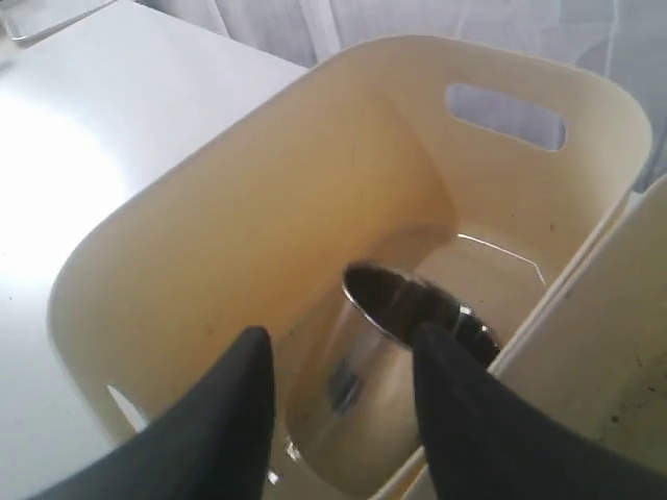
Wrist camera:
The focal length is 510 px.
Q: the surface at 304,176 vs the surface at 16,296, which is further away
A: the surface at 16,296
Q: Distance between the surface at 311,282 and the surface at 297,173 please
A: 0.08 meters
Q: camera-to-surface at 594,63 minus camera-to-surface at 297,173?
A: 0.07 meters
